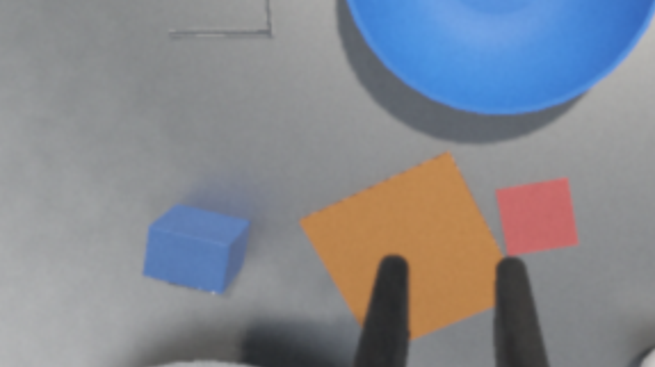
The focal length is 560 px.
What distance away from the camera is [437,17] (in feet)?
1.012

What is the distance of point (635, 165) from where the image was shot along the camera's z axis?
1.043 feet

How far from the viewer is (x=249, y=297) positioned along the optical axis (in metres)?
0.414

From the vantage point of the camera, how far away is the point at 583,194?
13.09 inches

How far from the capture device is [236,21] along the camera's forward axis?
347 mm

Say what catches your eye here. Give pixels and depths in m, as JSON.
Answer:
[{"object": "block", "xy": [195, 249], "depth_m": 0.368}, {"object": "tile", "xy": [537, 217], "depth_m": 0.343}, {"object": "hex key", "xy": [233, 30], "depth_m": 0.345}]

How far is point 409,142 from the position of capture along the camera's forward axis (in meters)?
0.348
